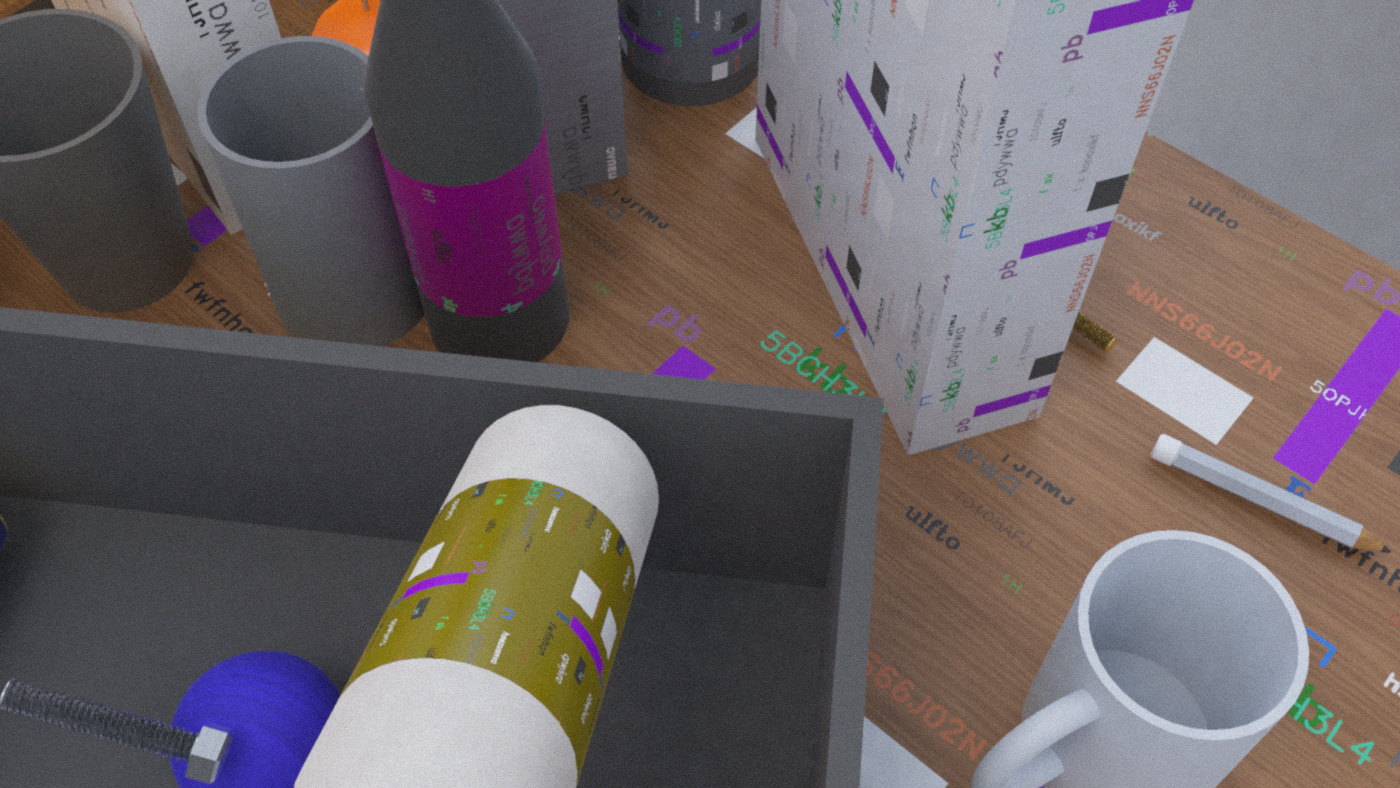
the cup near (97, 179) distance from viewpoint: 0.53 metres.
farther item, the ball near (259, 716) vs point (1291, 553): Point (1291, 553).
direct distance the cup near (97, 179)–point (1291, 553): 0.48 metres.
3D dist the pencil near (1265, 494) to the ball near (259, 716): 0.37 metres.
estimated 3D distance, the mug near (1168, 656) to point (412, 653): 0.29 metres.
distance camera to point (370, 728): 0.30 metres.
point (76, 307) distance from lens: 0.60 metres.
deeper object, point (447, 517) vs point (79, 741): Point (79, 741).
